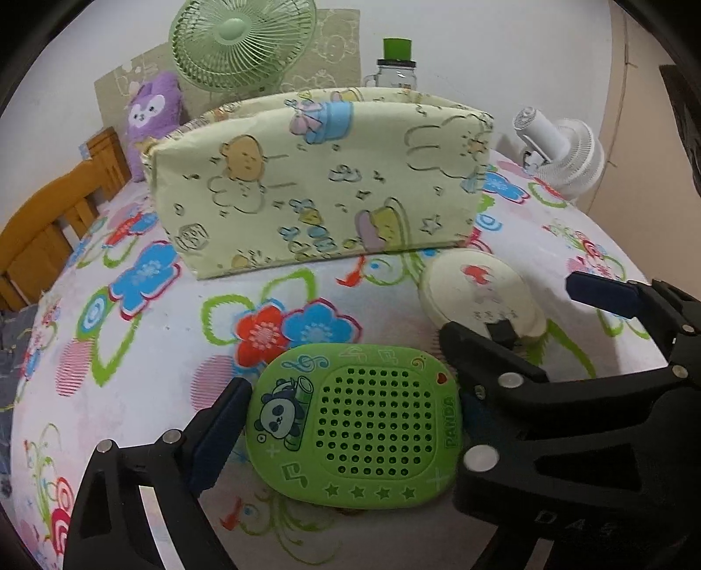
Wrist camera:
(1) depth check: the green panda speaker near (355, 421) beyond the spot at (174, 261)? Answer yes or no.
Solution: No
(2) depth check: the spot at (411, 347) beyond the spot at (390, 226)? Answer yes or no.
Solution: No
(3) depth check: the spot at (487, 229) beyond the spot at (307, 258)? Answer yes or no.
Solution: Yes
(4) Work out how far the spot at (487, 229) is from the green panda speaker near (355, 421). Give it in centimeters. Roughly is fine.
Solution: Roughly 18 cm
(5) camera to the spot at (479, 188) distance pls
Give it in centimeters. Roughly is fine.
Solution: Roughly 14 cm
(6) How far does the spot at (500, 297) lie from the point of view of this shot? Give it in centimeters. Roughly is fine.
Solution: Roughly 14 cm
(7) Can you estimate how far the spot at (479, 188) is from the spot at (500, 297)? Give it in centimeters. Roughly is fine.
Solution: Roughly 7 cm
